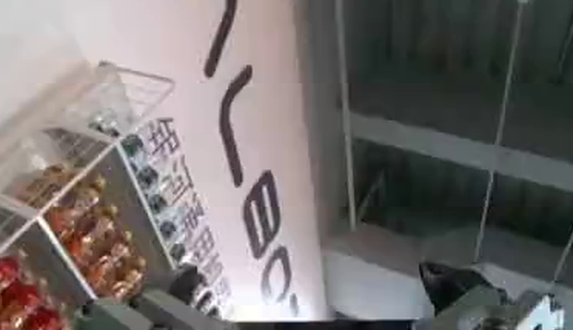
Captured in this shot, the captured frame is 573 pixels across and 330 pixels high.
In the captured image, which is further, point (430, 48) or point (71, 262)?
point (430, 48)

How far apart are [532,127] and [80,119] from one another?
205.8 centimetres

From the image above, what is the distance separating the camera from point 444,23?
2622 mm

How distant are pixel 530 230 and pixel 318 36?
5.964ft

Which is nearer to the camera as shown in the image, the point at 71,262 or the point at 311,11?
the point at 71,262

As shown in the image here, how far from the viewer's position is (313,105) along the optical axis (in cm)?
250.4

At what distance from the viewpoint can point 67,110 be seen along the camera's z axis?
1087mm

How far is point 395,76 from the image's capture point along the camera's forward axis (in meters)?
2.83

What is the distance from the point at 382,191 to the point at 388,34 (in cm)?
114.2

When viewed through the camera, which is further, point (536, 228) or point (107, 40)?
point (536, 228)

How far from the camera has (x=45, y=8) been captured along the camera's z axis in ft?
3.34

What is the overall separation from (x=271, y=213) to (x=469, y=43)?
1347 millimetres

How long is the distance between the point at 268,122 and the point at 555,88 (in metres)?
1.50

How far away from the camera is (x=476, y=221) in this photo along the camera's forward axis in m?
3.21

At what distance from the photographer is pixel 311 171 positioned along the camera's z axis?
268.2 centimetres

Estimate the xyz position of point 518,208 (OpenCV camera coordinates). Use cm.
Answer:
(138.1, 26.0, 302.8)

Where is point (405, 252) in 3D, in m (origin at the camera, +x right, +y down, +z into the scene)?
(0.709, 0.514, 3.039)

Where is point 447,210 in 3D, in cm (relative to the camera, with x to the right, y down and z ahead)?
(105.6, 29.6, 334.7)

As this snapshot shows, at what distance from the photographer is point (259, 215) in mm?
2196

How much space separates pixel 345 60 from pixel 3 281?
2.01 m

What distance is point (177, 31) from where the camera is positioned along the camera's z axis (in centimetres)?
142.4
